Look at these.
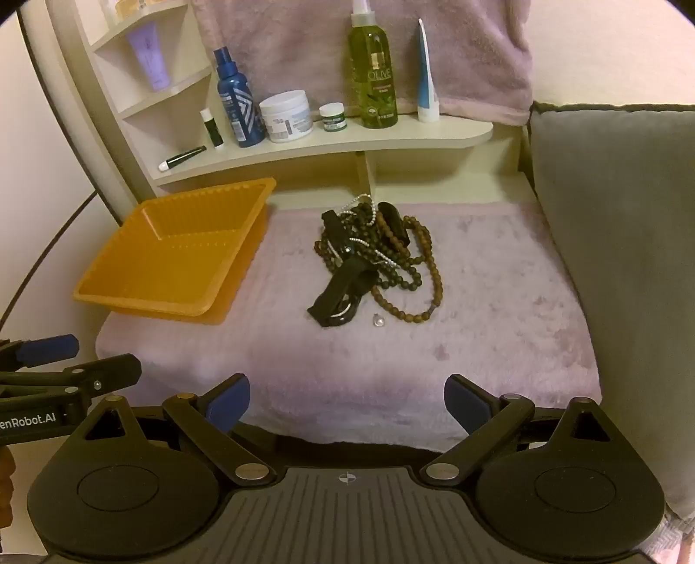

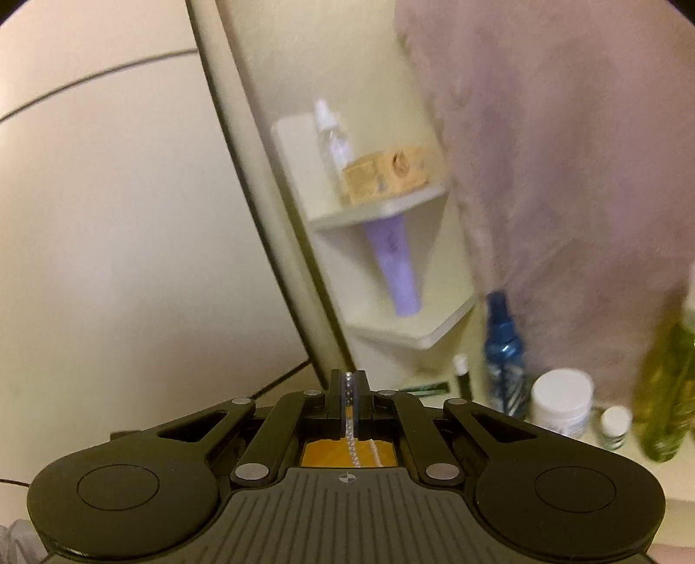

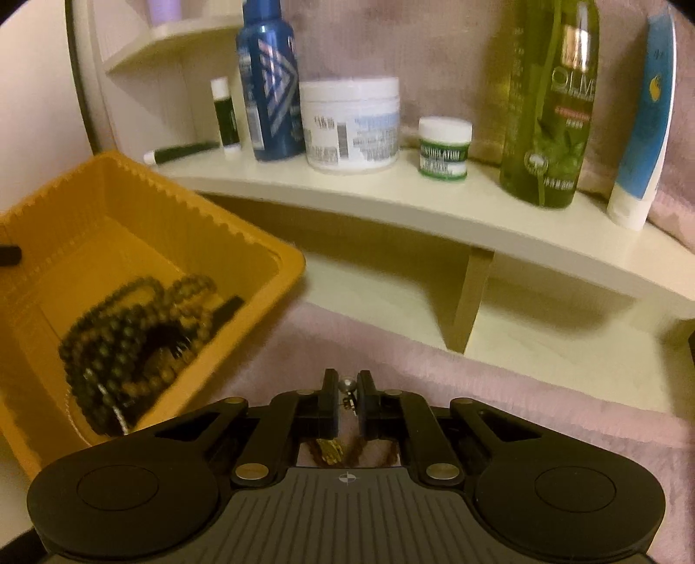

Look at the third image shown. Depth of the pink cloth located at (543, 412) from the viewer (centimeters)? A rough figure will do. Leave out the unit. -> 13
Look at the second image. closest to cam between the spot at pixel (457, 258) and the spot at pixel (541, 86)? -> spot at pixel (541, 86)
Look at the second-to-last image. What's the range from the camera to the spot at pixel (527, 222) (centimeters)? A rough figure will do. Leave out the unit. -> 20
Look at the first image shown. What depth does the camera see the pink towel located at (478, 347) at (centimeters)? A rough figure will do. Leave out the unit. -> 24
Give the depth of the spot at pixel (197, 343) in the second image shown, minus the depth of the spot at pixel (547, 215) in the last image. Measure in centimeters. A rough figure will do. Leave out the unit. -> 35
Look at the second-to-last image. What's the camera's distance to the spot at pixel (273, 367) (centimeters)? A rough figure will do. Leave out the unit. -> 56
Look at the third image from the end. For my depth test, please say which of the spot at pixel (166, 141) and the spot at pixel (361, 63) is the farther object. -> spot at pixel (166, 141)
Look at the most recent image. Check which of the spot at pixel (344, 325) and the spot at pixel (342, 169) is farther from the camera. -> spot at pixel (344, 325)
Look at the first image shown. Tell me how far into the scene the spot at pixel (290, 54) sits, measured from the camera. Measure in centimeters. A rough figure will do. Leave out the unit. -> 28
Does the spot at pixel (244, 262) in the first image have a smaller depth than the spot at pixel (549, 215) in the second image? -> no
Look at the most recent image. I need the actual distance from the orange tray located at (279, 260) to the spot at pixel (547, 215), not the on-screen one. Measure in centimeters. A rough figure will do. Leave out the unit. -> 14
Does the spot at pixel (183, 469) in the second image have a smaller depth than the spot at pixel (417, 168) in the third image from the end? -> yes
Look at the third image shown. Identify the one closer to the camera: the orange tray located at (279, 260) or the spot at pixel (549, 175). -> spot at pixel (549, 175)
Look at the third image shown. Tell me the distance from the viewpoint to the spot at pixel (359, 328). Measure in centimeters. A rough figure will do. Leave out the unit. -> 19
